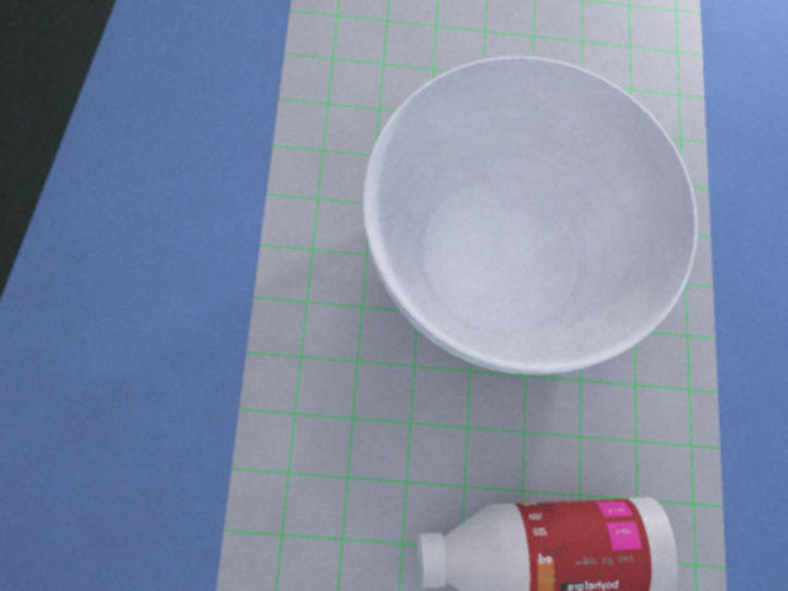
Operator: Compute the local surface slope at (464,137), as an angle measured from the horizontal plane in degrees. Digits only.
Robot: 58
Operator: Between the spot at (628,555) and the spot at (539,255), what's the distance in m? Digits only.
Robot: 0.205
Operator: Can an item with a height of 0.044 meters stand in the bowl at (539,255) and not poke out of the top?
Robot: Yes
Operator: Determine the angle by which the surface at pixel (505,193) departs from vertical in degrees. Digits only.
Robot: 90
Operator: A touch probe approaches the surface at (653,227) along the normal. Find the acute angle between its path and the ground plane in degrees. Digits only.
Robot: 23
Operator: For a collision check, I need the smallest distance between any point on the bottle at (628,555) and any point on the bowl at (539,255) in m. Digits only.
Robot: 0.078
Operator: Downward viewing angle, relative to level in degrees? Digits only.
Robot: 74
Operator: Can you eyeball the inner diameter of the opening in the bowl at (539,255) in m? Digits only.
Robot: 0.194
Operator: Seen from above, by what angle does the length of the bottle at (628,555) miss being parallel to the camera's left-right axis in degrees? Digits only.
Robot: 2
